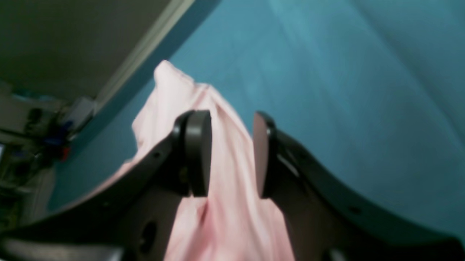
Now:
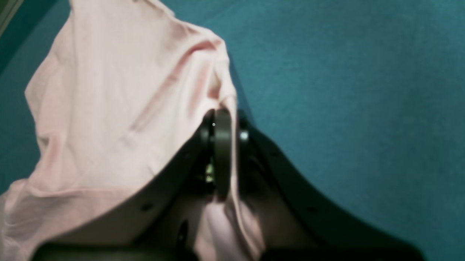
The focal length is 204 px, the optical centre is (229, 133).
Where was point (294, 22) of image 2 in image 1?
[231, 67]
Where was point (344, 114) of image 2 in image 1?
[242, 94]
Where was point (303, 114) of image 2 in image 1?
[231, 97]
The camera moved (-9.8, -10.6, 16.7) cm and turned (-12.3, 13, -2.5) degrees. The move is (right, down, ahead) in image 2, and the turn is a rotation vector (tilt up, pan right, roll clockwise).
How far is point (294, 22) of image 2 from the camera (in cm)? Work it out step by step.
Same point in image 1: (231, 67)
Lens distortion: small
Without the rotation = (231, 67) rotated by (12.3, -13, 2.5) degrees = (186, 11)
Parallax in x = 186 - 294 = -108 px
Pixels from centre = 186 - 229 = -43 px
Depth = (focal length * move right - pixels from centre * move ahead) / parallax = (204 * (-9.8) - (-43) * 16.7) / (-108) = (-1999.2 - (-718.1)) / (-108) = -1281.1 / (-108) = 11.9 cm
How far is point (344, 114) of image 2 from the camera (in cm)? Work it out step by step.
Same point in image 1: (242, 94)
Lens distortion: small
Without the rotation = (242, 94) rotated by (12.3, -13, 2.5) degrees = (197, 45)
Parallax in x = 197 - 344 = -147 px
Pixels from centre = 197 - 229 = -32 px
Depth = (focal length * move right - pixels from centre * move ahead) / parallax = (204 * (-9.8) - (-32) * 16.7) / (-147) = (-1999.2 - (-534.4)) / (-147) = -1464.8 / (-147) = 10.0 cm
